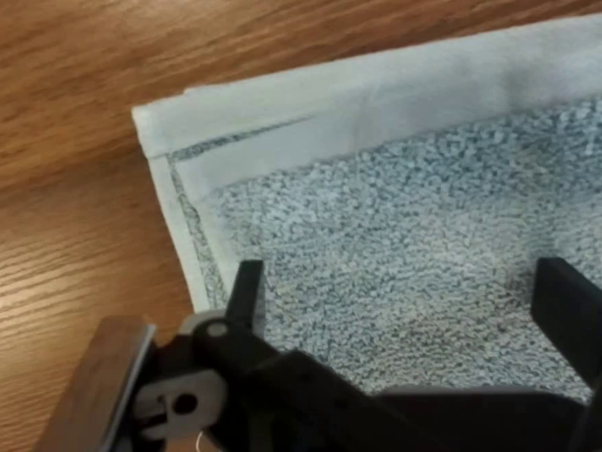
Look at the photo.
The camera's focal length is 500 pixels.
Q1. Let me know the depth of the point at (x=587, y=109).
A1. 154 mm

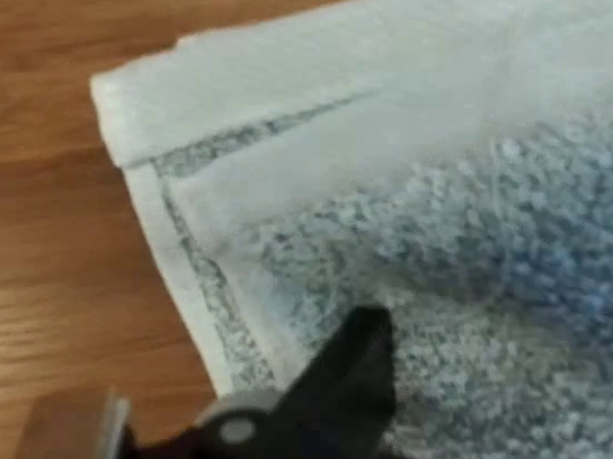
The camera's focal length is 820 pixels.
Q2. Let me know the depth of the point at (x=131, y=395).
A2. 183 mm

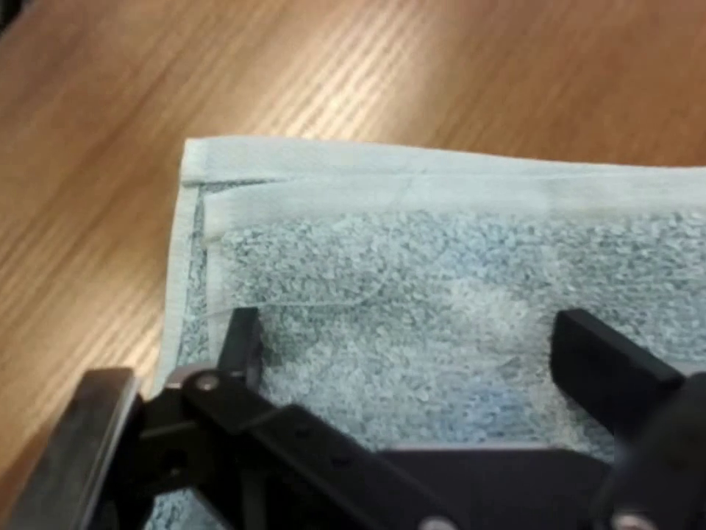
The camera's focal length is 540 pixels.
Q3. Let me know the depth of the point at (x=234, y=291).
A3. 166 mm

